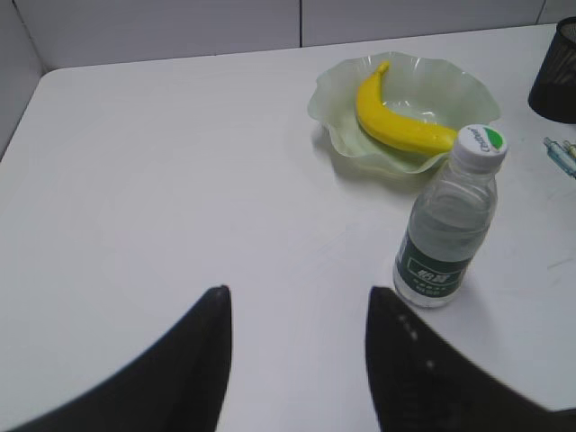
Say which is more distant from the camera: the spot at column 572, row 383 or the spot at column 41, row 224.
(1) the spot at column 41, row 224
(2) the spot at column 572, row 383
(1)
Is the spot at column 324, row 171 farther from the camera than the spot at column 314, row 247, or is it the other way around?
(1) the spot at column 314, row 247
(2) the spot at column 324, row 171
(2)
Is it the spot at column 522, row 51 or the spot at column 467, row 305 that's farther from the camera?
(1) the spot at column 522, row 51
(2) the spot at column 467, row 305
(1)
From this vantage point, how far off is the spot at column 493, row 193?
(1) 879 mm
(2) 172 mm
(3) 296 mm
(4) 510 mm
(3)
